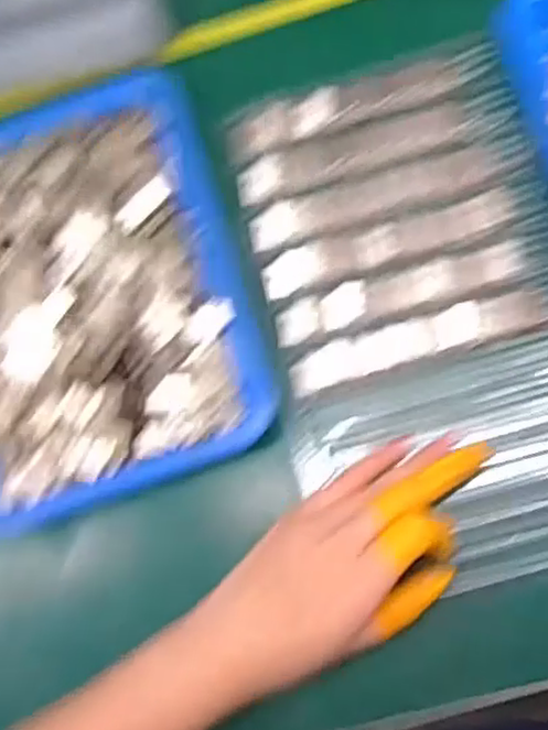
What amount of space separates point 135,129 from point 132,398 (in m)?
0.149

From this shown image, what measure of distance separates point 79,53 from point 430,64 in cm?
30.2

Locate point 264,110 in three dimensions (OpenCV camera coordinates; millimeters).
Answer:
(-5, -142, 437)

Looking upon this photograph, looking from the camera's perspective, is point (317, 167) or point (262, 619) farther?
point (317, 167)

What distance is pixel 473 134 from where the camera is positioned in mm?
407

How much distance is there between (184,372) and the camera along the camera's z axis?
0.409 meters

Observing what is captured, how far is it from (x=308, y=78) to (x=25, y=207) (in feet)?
0.559

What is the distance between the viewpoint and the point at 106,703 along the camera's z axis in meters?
0.356

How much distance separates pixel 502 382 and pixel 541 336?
0.031 metres

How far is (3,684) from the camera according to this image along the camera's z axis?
58.8 centimetres

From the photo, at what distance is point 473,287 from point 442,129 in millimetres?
90

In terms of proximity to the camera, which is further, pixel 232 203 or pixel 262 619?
pixel 232 203

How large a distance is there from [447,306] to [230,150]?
148mm

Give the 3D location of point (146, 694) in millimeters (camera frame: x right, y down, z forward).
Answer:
(-59, 152, 352)

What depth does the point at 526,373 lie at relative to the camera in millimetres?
382

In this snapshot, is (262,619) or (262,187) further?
(262,187)

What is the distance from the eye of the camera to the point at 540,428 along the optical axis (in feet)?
1.244

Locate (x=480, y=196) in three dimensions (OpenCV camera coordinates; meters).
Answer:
(0.110, -0.090, 0.403)

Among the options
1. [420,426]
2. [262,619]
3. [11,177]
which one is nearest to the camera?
[262,619]

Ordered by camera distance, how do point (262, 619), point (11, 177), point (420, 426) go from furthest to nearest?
point (11, 177) → point (420, 426) → point (262, 619)

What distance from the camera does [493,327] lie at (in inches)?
15.27

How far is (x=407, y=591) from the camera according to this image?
34.9 centimetres

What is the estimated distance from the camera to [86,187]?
42.4cm
